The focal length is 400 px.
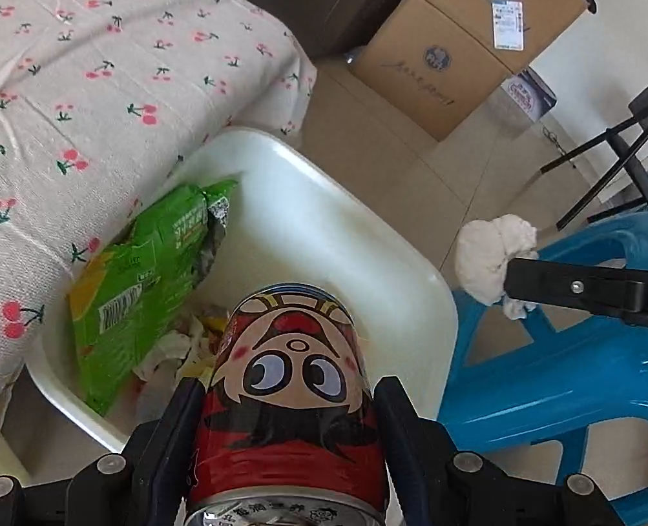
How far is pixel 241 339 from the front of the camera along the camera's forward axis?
0.108 m

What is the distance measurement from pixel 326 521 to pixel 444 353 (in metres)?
0.212

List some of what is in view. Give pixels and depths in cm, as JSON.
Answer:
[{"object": "red cartoon drink can", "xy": [288, 412], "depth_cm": 8.3}, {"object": "white trash bin", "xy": [369, 232], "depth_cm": 29.5}]

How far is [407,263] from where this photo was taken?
0.982 feet

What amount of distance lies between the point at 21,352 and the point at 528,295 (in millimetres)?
192

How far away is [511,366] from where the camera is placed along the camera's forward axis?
363 millimetres

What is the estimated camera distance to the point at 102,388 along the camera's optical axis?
0.240 m

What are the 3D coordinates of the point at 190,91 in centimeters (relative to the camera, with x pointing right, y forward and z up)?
(-6.7, 18.3, 9.0)

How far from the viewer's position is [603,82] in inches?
73.51

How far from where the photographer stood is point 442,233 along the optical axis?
83.1cm

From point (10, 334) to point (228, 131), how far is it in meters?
0.194

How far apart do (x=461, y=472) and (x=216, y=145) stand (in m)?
0.234

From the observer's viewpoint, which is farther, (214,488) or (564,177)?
(564,177)

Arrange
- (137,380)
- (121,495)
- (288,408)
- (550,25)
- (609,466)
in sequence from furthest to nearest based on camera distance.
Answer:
(609,466) > (550,25) > (137,380) > (288,408) > (121,495)

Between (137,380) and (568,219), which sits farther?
(568,219)

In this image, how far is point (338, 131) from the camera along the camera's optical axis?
0.814 m

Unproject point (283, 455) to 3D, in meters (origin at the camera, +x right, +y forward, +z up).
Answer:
(-0.008, 0.074, -0.039)

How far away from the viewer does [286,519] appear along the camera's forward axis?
0.235 ft
